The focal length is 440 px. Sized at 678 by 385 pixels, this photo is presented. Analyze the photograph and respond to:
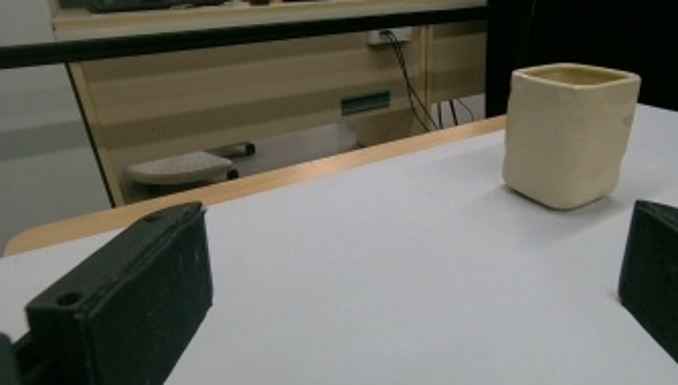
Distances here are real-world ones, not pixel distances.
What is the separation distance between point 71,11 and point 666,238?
175.3 centimetres

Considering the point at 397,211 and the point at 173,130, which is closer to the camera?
the point at 397,211

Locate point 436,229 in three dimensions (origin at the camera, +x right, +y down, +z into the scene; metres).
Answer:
(0.079, 0.030, 0.352)

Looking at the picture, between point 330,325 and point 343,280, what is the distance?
43 mm

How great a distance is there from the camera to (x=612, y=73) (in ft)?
1.151

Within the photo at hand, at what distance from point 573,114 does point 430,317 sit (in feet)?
0.629

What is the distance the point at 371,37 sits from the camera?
1.523 m

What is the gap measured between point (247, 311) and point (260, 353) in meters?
0.039

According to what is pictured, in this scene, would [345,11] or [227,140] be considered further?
[227,140]

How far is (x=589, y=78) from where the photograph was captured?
0.369m

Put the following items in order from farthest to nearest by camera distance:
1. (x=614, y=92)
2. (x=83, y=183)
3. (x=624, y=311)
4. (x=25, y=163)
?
1. (x=83, y=183)
2. (x=25, y=163)
3. (x=614, y=92)
4. (x=624, y=311)

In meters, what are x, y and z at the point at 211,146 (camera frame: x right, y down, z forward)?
(-0.412, -0.148, 1.456)

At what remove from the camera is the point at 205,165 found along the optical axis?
74.11 inches

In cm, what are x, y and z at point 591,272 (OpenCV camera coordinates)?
(17.2, 5.4, 28.7)

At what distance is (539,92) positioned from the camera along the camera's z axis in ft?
1.101

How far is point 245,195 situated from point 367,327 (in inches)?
10.17

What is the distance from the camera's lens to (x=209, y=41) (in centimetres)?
104.0

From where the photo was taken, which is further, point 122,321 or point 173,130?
point 173,130

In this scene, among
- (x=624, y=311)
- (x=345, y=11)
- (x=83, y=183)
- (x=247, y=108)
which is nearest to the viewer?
(x=624, y=311)

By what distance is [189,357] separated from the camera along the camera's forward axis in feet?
0.810

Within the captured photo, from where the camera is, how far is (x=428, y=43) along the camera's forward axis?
1618 millimetres

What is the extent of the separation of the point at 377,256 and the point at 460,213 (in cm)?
9.4

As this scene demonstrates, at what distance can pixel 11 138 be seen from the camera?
1.172 metres
